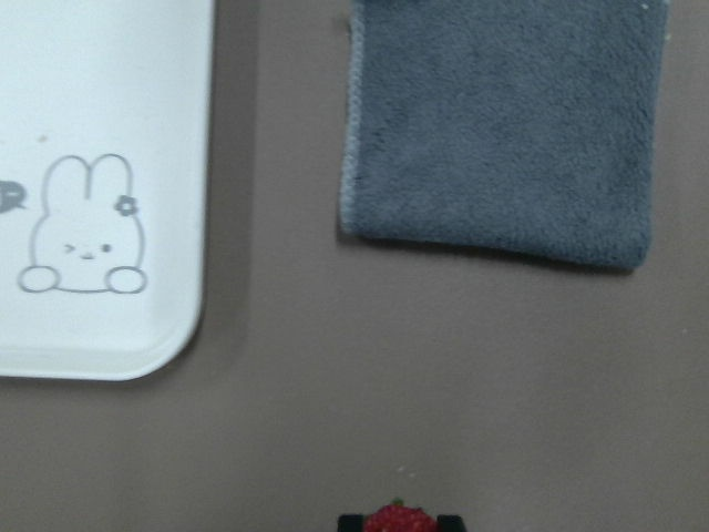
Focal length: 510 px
For this image, determine the depth of the cloth located at (505, 123). Give it in inches. Roughly is fine. Answer in JSON.
Answer:
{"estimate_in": 8}
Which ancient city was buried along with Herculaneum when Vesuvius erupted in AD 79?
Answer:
Pompeii
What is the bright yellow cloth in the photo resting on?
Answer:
The cloth is blue-grey, on a grey-brown surface.
Please estimate how far the cloth located at (505, 123) lies from the point at (540, 68). Give it in inches. Roughly is fine. Answer in JSON.
Answer:
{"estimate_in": 1}
The point at (183, 300) from the point at (145, 479), distance? Give it in inches. Roughly is fine. Answer in JSON.
Answer:
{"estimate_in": 3}
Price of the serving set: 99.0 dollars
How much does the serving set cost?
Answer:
99.0 dollars
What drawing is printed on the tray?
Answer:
It has a line drawing of a winking bunny with a flower by its ear.
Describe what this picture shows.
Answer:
A white tray with a bunny drawing and a folded blue-grey cloth lie on a grey-brown surface, with a red, berry-like object between dark gripper tips at the bottom edge.
